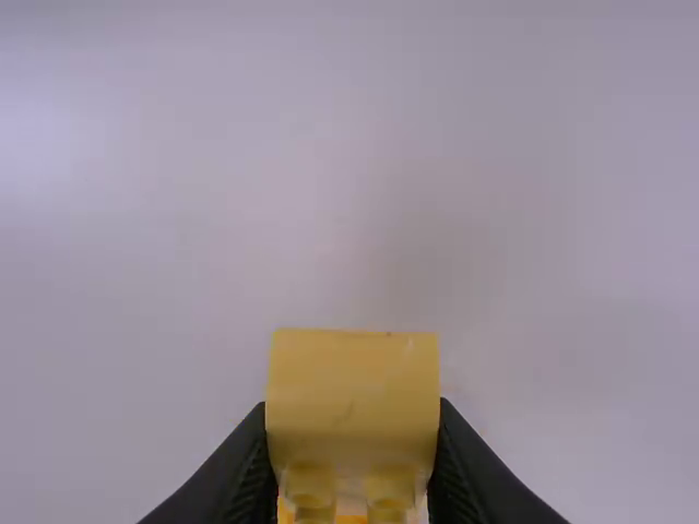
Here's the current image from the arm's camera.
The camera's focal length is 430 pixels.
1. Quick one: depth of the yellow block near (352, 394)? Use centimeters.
The yellow block near (352, 394) sits about 7.8cm away.
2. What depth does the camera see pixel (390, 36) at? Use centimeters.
16.4cm from the camera.
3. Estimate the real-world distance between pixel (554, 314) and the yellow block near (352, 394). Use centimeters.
About 12.8cm, straight-line.
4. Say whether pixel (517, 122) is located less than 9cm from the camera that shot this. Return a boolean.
false
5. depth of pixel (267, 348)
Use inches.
It's about 7.5in away.
